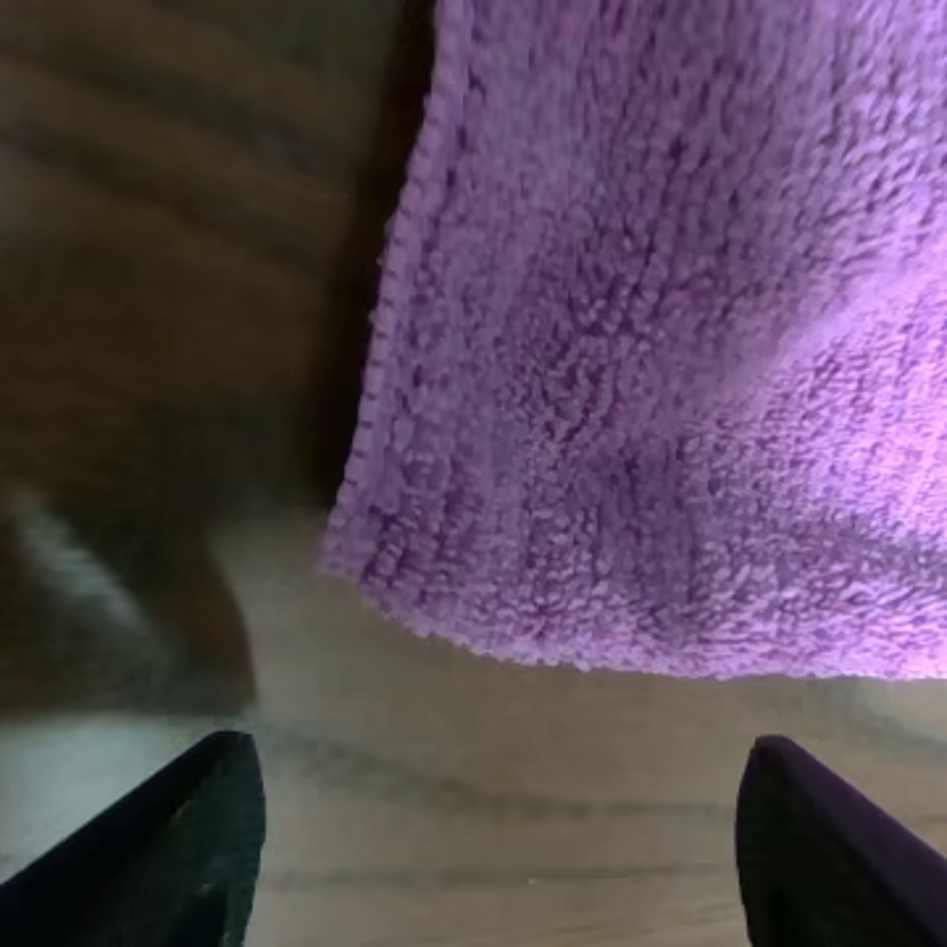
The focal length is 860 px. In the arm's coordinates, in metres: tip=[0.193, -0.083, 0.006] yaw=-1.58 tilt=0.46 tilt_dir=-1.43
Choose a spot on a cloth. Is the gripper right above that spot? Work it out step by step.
Cloth: at (845, 377)
Where the gripper would land: (410, 666)
Gap right in the picture ~ 0.065 m
Gap up in the picture ~ 0.035 m
Picture right, in the arm's axes = (cos(yaw), sin(yaw)) = (cos(-1.58), sin(-1.58)) = (-0.009, -1.000)
Picture up, in the arm's axes = (-sin(yaw), cos(yaw)) = (1.000, -0.009)
Move = gap right * picture right + gap up * picture up = 0.065 * (-0.009, -1.000) + 0.035 * (1.000, -0.009) = (0.034, -0.065) m
Target = tip + move = (0.193, -0.083) + (0.034, -0.065) = (0.227, -0.148) m
Length of the move = sqrt(0.034**2 + (-0.065)**2) = 0.073 m
Lined up (within 0.02 m)? 0.073 >= 0.02, so no
